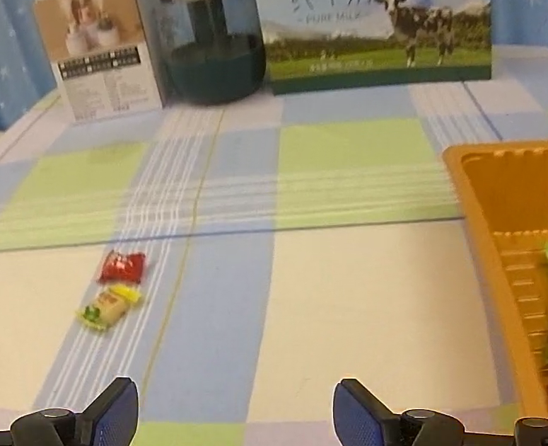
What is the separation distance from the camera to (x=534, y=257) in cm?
35.6

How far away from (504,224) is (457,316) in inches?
3.74

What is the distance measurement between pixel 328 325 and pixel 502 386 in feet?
0.390

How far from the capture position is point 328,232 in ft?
1.363

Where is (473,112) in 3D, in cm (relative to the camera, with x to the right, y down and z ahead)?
(21.6, -12.0, 54.1)

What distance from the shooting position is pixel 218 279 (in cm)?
39.0

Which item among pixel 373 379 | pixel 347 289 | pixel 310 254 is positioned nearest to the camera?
pixel 373 379

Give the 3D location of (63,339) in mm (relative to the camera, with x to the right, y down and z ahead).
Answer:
(-153, 84, 361)

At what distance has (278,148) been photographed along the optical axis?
531 mm

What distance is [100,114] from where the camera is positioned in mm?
663

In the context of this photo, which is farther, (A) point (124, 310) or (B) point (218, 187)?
(B) point (218, 187)

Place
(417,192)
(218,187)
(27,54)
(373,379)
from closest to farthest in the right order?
(373,379), (417,192), (218,187), (27,54)

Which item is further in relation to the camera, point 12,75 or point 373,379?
point 12,75

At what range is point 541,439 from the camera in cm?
7.8

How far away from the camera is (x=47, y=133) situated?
669 mm

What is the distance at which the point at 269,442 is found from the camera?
27.6 centimetres

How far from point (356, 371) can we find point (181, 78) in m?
0.449

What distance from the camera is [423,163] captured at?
473 millimetres

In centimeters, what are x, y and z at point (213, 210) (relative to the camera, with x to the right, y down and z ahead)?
(-5.2, -1.1, 46.0)

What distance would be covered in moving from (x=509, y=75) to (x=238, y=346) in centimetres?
49.9

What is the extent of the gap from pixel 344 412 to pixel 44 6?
2.062ft

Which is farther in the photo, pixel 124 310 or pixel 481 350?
pixel 124 310

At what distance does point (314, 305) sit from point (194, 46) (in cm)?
39.4
